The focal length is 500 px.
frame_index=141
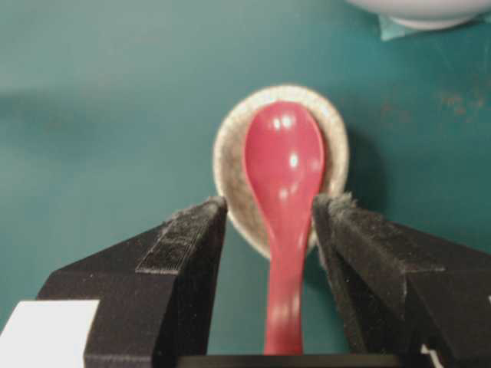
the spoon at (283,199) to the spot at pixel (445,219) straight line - 73 millimetres
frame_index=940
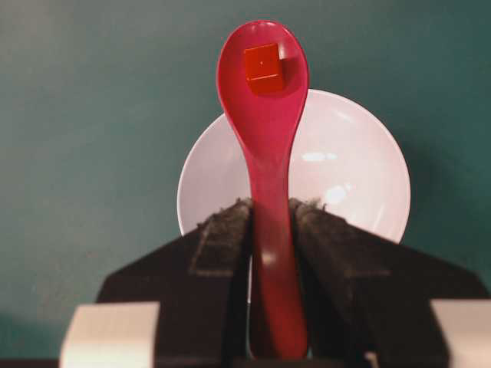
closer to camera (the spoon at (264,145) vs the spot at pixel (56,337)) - The spoon at (264,145)
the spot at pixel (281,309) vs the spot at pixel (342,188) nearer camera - The spot at pixel (281,309)
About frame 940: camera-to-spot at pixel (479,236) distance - 352 millimetres
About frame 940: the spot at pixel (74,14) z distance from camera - 504 millimetres
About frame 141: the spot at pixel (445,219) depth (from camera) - 223 millimetres
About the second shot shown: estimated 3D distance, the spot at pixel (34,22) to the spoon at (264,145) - 445 millimetres
